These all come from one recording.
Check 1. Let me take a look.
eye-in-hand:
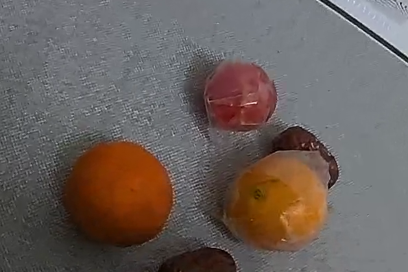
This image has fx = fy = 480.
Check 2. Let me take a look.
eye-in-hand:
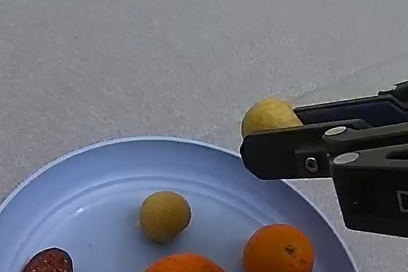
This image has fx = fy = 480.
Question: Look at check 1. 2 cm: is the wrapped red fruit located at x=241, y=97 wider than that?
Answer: yes

